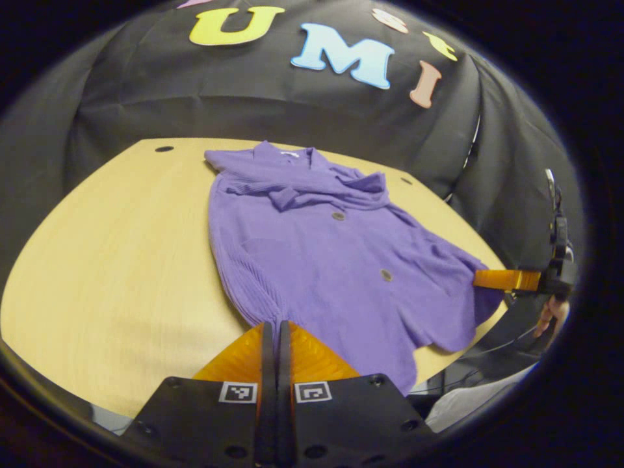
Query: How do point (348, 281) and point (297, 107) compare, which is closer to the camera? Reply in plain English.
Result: Closer: point (348, 281)
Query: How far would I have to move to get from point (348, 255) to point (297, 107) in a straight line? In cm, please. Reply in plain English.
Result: About 68 centimetres apart.
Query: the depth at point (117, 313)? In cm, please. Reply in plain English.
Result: It's roughly 13 centimetres from the lens.
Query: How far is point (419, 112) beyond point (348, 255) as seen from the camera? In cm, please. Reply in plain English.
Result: Close to 35 centimetres.
